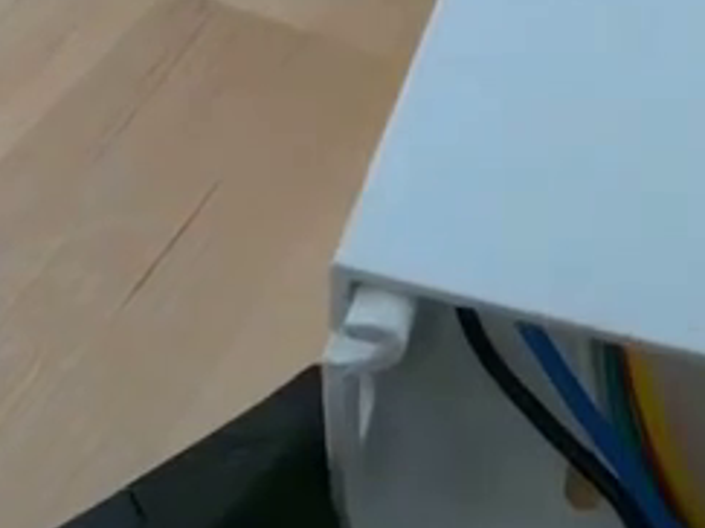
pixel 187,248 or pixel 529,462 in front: pixel 529,462
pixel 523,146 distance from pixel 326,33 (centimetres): 7.7
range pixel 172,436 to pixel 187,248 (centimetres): 2.6
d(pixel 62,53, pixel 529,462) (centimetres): 9.1
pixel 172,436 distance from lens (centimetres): 11.1
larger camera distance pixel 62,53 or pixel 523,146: pixel 62,53
